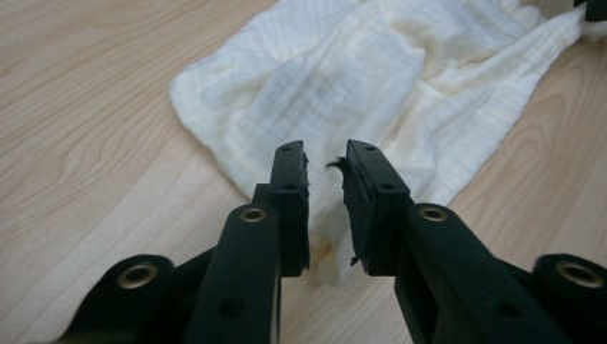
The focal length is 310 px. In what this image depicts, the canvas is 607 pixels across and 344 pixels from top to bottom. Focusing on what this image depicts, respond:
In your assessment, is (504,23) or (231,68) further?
(504,23)

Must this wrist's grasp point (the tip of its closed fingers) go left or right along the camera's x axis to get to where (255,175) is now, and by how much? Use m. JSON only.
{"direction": "left", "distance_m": 0.034}

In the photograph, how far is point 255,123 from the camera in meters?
0.164

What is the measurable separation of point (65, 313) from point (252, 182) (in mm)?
91

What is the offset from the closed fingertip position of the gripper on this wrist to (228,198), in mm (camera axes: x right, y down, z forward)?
(-46, 11, 39)

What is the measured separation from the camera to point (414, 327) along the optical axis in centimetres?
7.1

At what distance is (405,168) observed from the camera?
16.4 cm

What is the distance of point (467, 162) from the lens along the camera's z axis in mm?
174

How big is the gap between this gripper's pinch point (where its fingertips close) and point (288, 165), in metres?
0.022

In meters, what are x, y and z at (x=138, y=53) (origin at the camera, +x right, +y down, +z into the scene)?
(-0.099, -0.071, 0.185)

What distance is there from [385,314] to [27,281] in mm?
149

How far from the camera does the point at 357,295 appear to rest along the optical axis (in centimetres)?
13.6

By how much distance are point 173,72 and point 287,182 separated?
13.5 centimetres

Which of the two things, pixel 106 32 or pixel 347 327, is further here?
pixel 106 32

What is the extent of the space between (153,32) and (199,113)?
3.05 inches

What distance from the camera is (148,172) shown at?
15.2 centimetres

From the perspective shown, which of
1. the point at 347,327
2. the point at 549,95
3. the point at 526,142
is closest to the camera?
the point at 347,327

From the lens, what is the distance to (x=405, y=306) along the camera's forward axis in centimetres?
7.6

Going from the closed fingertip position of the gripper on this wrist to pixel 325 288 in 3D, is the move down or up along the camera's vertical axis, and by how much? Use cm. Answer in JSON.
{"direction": "down", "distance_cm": 4.9}

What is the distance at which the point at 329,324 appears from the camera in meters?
0.130

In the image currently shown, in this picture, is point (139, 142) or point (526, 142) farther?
point (526, 142)

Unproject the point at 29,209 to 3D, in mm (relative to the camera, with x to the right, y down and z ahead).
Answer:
(-123, 17, 138)

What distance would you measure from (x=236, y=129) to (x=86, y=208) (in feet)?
0.257

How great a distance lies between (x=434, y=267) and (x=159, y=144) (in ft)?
0.475

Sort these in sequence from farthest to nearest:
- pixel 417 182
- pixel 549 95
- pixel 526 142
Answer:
1. pixel 549 95
2. pixel 526 142
3. pixel 417 182

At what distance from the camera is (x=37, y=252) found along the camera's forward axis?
131mm

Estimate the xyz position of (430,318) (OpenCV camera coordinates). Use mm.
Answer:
(27, 32, 67)
